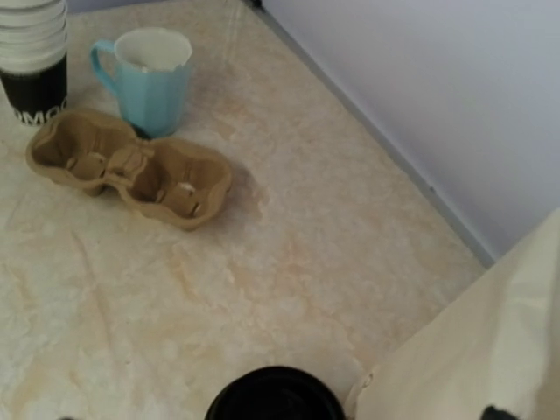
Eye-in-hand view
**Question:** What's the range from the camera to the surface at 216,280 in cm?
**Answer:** 42.5

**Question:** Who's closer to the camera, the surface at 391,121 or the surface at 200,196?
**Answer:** surface at 200,196

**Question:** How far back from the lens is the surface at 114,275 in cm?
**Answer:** 40.4

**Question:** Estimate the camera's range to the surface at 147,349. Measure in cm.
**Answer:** 36.9

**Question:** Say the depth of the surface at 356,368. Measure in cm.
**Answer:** 39.9

